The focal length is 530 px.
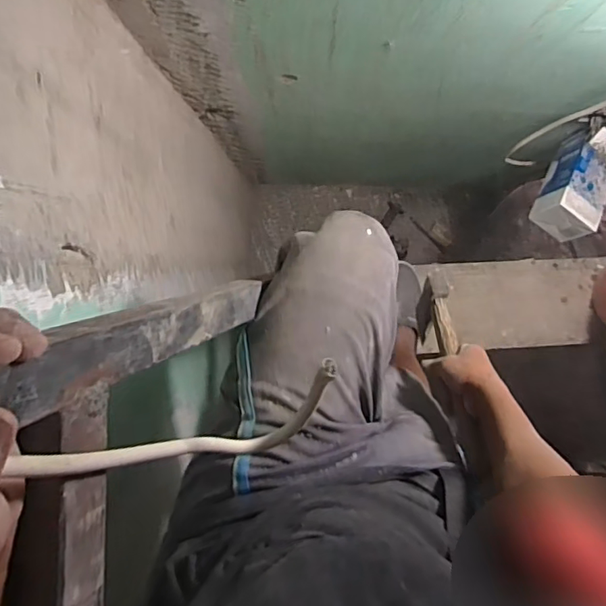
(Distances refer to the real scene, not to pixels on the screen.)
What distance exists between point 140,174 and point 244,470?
1.551 feet

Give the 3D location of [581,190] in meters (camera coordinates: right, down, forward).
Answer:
(0.607, -0.244, 1.071)

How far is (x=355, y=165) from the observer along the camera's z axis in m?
2.30

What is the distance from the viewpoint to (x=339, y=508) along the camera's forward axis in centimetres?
50.1

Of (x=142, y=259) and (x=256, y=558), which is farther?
(x=142, y=259)

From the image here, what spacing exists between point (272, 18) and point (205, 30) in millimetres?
110

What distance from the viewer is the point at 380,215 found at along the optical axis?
2.41 meters

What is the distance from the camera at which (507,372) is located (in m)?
2.46

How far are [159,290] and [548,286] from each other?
3.160 feet

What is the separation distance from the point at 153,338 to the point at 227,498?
21.7cm

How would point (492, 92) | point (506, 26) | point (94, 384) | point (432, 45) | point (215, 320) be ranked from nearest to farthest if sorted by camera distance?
point (94, 384) → point (215, 320) → point (506, 26) → point (432, 45) → point (492, 92)

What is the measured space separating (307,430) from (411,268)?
0.79 m

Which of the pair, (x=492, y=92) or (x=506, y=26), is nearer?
(x=506, y=26)

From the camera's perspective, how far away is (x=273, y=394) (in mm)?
537

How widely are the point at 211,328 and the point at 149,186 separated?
1.519ft

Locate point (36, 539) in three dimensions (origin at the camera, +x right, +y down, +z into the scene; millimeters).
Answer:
(-132, 116, 311)

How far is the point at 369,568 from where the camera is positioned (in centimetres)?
38.8

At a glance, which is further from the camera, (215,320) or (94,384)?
(215,320)

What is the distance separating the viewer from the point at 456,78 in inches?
32.78

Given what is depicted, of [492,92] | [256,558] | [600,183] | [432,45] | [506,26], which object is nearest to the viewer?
[256,558]

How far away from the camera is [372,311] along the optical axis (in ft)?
1.84

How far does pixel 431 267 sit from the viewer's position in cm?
128.8

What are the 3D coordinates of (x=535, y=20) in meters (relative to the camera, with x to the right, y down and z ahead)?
(0.302, -0.367, 0.618)
